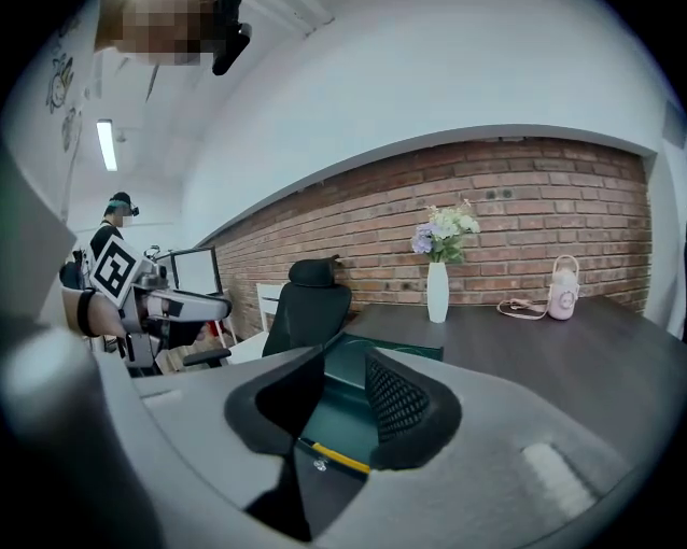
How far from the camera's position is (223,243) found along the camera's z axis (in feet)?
5.100

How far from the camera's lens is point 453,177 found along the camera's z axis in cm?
51.1

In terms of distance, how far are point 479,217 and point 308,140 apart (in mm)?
835

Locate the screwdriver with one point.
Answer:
(337, 459)

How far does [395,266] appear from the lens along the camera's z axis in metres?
0.709

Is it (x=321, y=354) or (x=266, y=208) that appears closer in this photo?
(x=321, y=354)

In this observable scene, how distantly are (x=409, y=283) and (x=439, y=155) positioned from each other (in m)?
0.561

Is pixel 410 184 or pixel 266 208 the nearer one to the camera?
pixel 410 184

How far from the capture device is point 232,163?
3.343 feet

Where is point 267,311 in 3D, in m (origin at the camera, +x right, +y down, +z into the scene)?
(-0.588, 0.292, 1.193)

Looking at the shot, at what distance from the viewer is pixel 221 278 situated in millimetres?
1738

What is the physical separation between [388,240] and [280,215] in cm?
73.3

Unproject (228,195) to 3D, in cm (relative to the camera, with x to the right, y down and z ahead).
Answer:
(-94.9, -64.3, 109.8)

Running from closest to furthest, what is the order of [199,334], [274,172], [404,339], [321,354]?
[321,354] < [199,334] < [404,339] < [274,172]

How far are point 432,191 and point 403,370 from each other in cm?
70.7

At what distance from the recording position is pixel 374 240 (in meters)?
0.735

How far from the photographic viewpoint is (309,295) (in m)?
0.775

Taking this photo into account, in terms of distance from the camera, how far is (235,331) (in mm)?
1802
